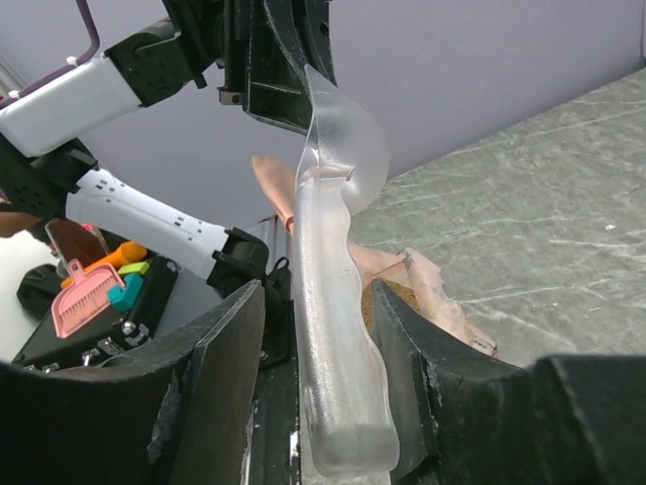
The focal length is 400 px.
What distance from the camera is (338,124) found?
0.179 m

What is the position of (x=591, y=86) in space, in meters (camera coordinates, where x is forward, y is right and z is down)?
(0.763, 0.509, -0.299)

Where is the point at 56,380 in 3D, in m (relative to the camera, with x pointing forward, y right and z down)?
(0.042, -0.029, 0.015)

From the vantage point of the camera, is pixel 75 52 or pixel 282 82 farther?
pixel 75 52

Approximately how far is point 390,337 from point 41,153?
0.494 metres

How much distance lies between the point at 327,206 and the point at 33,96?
0.405 metres

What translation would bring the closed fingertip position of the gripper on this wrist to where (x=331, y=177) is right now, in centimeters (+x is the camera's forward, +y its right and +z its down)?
(2.1, 0.6, -4.6)

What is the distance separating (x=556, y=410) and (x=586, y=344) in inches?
17.44

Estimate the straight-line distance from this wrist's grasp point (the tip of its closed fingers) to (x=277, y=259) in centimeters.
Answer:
60.5

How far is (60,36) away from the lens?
2.071 feet

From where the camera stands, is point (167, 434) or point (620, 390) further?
point (167, 434)

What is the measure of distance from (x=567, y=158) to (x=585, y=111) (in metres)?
0.137

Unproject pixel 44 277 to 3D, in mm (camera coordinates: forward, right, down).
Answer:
(2419, -1759, 228)

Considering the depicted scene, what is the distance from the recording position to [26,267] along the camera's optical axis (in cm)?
255.4

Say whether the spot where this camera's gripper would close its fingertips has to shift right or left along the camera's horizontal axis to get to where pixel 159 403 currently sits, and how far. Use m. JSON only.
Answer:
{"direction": "left", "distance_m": 0.021}

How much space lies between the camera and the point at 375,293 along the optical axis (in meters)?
0.136

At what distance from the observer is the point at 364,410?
11.2 centimetres

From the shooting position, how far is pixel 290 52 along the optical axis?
24.9 cm

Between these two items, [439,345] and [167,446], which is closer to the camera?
[167,446]

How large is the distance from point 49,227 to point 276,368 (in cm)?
67.9

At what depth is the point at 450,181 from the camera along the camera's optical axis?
701 mm

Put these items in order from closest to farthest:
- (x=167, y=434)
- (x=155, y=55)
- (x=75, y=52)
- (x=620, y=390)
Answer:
(x=620, y=390) < (x=167, y=434) < (x=155, y=55) < (x=75, y=52)

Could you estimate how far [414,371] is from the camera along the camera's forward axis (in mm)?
73

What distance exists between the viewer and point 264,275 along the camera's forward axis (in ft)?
1.885

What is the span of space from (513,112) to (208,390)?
0.844 m

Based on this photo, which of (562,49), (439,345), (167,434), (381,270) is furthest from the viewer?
(562,49)

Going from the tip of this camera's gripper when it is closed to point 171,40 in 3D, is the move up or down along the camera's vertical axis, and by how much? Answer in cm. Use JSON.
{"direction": "up", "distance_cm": 18.6}
